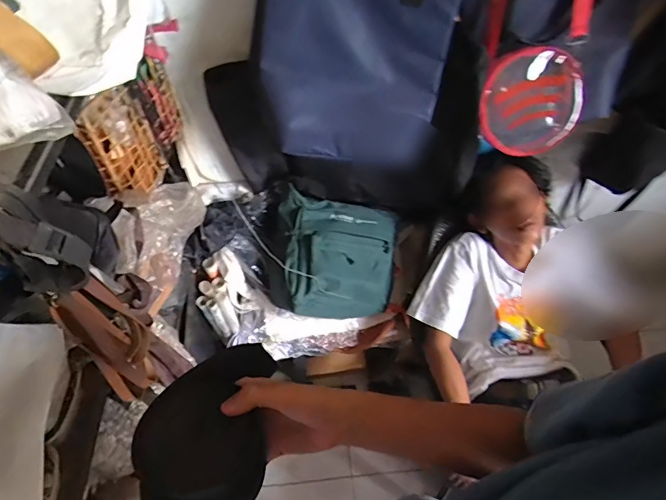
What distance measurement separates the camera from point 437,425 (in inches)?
16.75

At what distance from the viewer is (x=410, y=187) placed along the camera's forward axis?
115.1cm

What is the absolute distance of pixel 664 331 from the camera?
5.491ft

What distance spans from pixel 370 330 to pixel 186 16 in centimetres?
90.6

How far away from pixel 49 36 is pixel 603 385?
1377 mm

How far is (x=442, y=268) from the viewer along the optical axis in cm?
111.8

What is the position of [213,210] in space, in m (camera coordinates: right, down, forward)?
(-0.311, -0.103, 1.105)

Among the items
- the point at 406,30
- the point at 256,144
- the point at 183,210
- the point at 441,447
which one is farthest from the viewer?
the point at 256,144

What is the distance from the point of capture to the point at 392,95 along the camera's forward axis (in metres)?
0.873

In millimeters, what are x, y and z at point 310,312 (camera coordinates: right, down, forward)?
(-59, 166, 1129)

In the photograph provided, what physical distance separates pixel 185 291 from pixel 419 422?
744mm

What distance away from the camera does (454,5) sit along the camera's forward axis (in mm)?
762

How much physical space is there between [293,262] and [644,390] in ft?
3.370

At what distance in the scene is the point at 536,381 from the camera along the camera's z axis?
108.1 centimetres

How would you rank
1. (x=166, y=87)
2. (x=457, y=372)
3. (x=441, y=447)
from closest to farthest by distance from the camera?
(x=441, y=447) < (x=166, y=87) < (x=457, y=372)

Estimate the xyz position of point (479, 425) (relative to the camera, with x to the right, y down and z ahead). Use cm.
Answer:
(14.7, 17.6, 42.6)

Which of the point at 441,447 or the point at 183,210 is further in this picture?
the point at 183,210

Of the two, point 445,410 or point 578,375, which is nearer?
point 445,410

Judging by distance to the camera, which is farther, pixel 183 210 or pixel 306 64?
pixel 306 64

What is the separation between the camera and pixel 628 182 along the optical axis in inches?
52.91

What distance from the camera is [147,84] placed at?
0.775 meters

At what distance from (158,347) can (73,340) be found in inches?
9.93

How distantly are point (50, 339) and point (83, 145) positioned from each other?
321 mm
